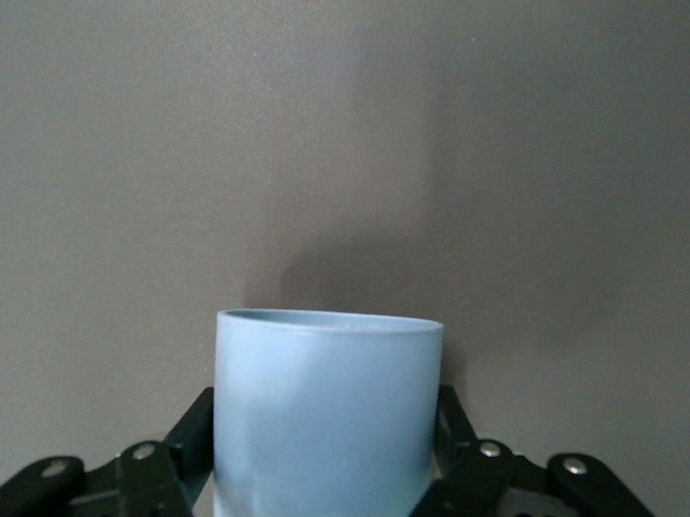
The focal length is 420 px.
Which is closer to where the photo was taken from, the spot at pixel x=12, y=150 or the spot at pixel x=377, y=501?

spot at pixel x=377, y=501

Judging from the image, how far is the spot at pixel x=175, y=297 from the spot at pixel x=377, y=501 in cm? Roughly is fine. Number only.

13

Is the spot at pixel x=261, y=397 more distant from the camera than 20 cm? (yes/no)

no

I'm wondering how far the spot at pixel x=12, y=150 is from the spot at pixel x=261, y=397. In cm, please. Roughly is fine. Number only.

18

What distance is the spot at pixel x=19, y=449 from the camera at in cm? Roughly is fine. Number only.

19

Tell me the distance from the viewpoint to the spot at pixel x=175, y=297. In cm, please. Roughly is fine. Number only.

19

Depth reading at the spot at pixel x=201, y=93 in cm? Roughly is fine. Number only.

19

